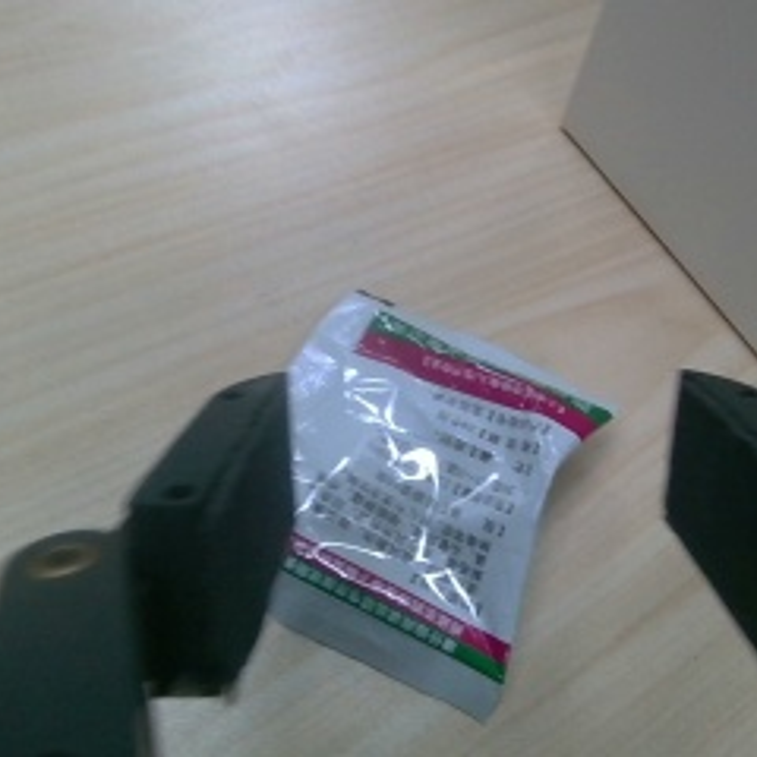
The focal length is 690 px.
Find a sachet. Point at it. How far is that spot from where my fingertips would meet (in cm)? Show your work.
Where the fingertips would meet: at (475, 424), depth ≈ 11.4 cm
Sachet: at (427, 487), depth ≈ 14.0 cm
Ahead = object depth − fingertip depth = 14.0 − 11.4 = 2.6 cm
Right of the fingertips ≈ -0.7 cm
Down from the fingertips ≈ 1.5 cm
Straight-line distance = √(ahead² + right² + down²) = √(2.6² + (-0.7)² + 1.5²) = 3.1 cm
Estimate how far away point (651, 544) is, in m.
0.152
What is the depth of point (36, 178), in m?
0.179
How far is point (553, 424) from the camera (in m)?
0.148
